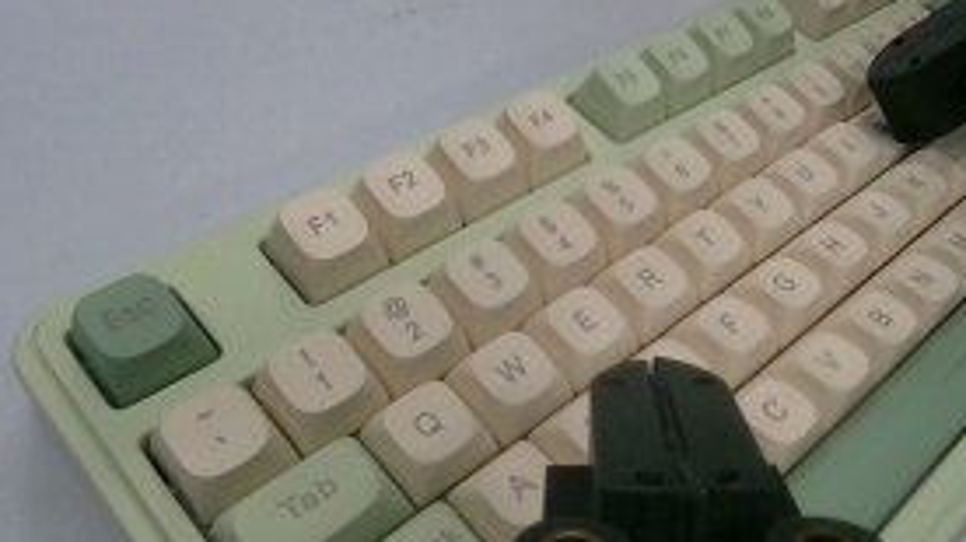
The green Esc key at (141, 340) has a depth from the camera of 13cm.
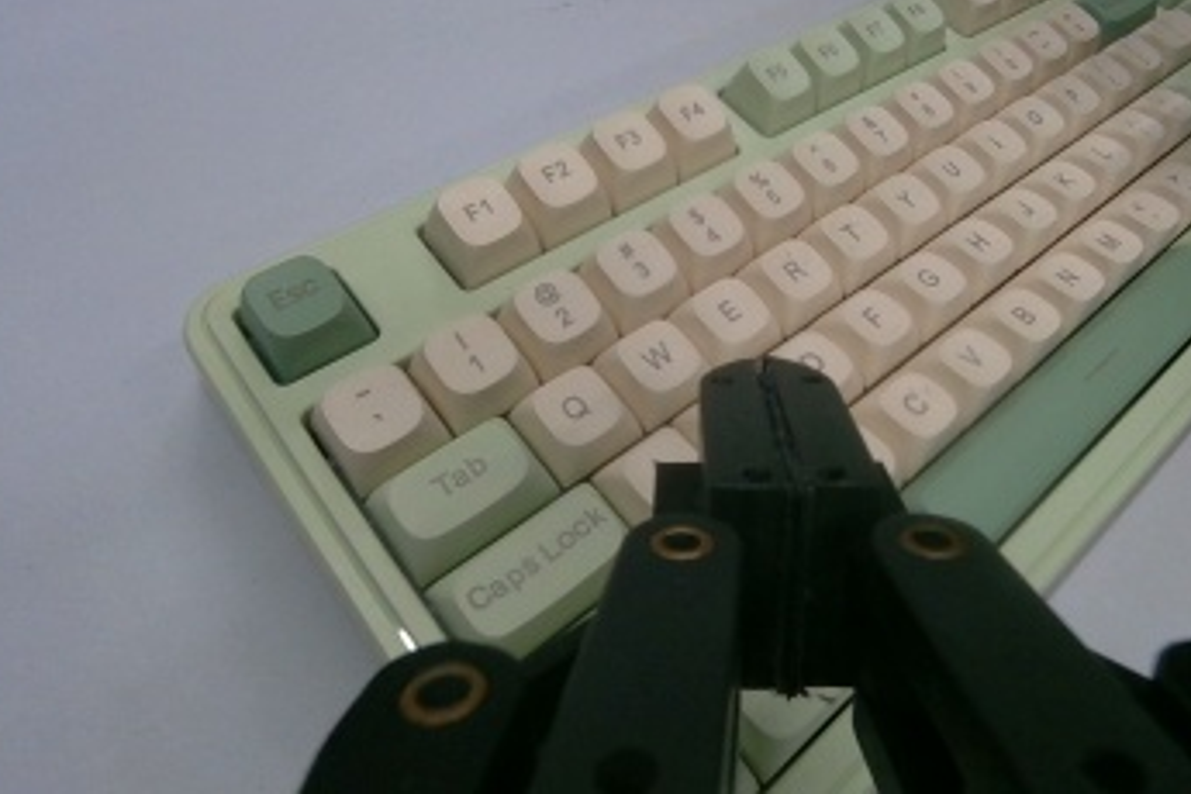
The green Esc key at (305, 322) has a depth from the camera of 13cm.
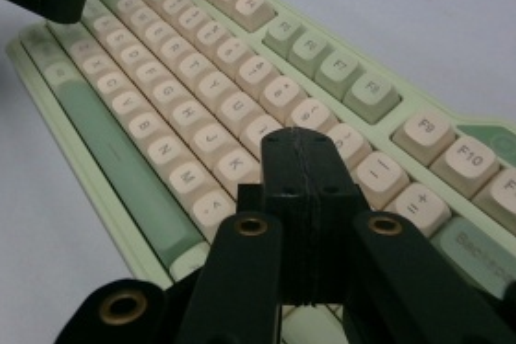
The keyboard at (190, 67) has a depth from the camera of 21cm.
